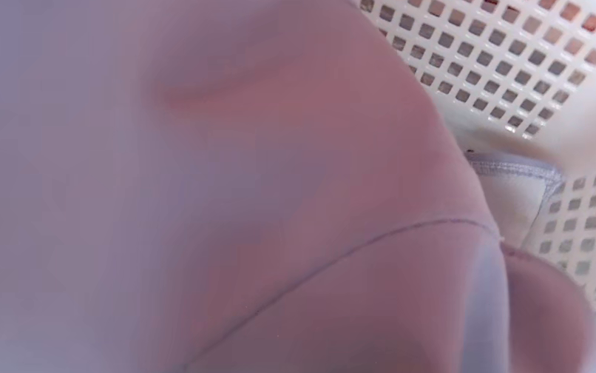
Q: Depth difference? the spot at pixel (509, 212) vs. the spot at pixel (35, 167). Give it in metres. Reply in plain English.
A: From the camera, the spot at pixel (509, 212) is more distant than the spot at pixel (35, 167) by 0.102m.
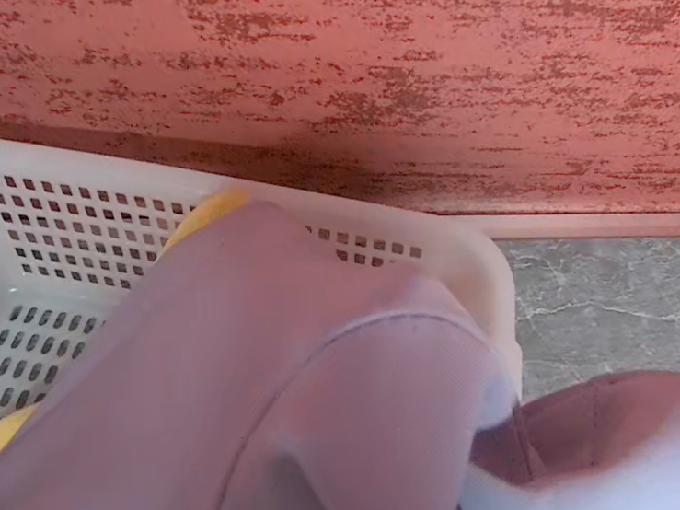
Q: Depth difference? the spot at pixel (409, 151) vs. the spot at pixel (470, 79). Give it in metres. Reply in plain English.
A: From the camera, the spot at pixel (409, 151) is more distant than the spot at pixel (470, 79) by 0.064m.
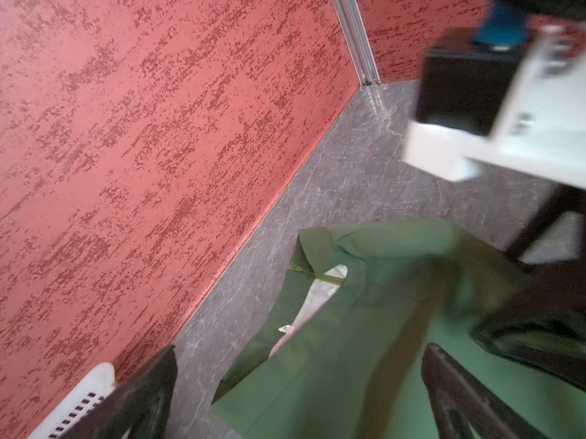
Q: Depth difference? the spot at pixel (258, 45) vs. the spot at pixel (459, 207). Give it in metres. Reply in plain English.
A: From the camera, the spot at pixel (258, 45) is more distant than the spot at pixel (459, 207) by 0.137m.
